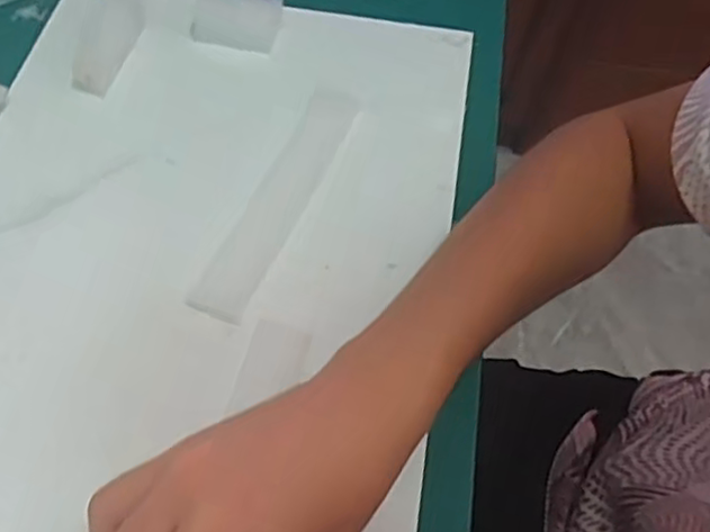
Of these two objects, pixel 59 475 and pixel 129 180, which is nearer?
pixel 59 475

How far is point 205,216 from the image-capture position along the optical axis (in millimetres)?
414

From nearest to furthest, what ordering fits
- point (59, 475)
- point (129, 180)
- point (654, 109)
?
1. point (59, 475)
2. point (654, 109)
3. point (129, 180)

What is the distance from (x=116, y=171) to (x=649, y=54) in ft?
3.665

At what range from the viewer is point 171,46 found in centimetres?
47.5

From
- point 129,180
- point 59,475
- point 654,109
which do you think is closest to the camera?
point 59,475

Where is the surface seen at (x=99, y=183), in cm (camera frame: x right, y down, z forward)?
(-15.7, -5.1, 42.1)

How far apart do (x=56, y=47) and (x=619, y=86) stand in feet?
3.660

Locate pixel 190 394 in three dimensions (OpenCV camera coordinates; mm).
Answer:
(-88, 68, 368)

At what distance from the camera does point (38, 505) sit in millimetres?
330

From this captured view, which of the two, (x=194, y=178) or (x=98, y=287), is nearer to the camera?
(x=98, y=287)

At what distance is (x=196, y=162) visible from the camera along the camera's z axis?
43.3 centimetres

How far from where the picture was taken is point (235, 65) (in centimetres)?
47.8

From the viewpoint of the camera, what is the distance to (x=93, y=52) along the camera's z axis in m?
0.464

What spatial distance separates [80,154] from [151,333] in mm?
138

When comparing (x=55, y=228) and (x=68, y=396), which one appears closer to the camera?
(x=68, y=396)

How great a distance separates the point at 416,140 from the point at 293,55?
108 millimetres

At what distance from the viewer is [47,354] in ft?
1.179

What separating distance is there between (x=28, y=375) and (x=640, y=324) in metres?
1.201

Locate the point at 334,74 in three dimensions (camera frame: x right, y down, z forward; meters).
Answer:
(-0.015, -0.129, 0.480)

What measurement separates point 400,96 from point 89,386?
0.270 metres

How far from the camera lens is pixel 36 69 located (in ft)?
1.481

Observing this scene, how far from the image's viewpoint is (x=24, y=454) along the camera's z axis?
338 millimetres
